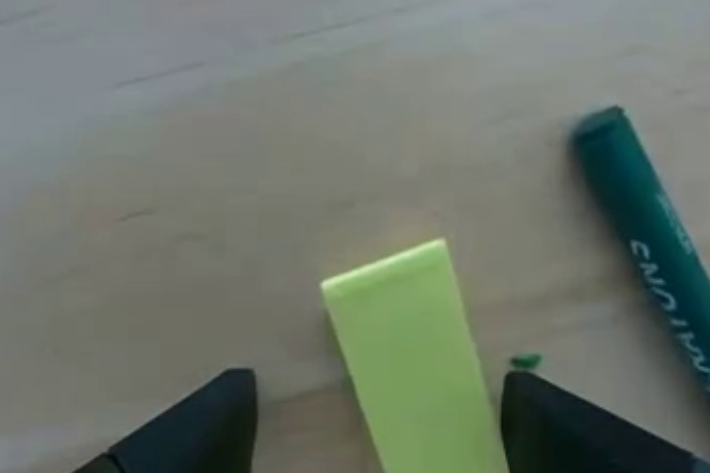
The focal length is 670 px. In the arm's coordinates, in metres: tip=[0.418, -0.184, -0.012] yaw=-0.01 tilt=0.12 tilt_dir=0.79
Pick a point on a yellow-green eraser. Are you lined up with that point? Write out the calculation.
Yellow-green eraser: at (420, 385)
Going straight down, the gripper lands at: (389, 406)
Offset right in the picture ≈ 0.004 m
Offset up in the picture ≈ 0.007 m
Picture right, in the arm's axes = (cos(yaw), sin(yaw)) = (cos(-0.01), sin(-0.01)) = (1.000, -0.010)
Picture up, in the arm's axes = (-sin(yaw), cos(yaw)) = (0.010, 1.000)
Move = offset right × picture right + offset up × picture up = 0.004 × (1.000, -0.010) + 0.007 × (0.010, 1.000) = (0.004, 0.007) m
Target = tip + move = (0.418, -0.184) + (0.004, 0.007) = (0.422, -0.177) m
Distance to move = √(0.004² + 0.007²) = 0.008 m
Lined up (within 0.02 m)? 0.008 < 0.02, so yes
